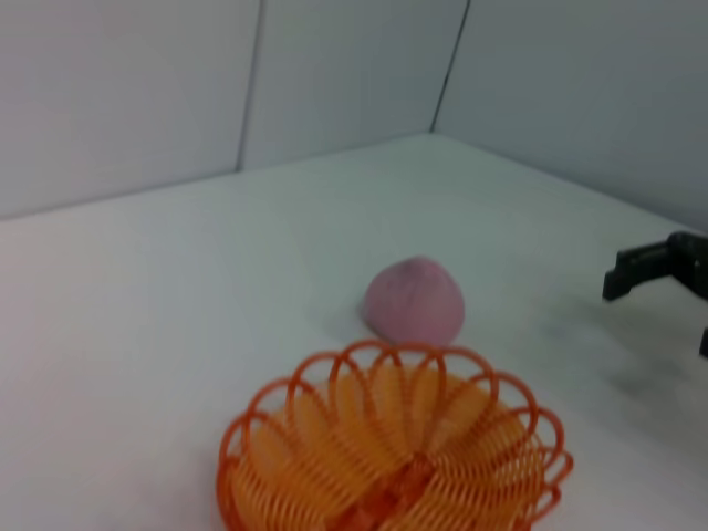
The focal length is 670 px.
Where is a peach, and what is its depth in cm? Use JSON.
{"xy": [414, 302], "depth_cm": 40.7}
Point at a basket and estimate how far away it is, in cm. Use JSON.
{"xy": [394, 449], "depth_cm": 32.8}
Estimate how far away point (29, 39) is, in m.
0.41
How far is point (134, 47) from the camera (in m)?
0.47
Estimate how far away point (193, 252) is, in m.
0.48
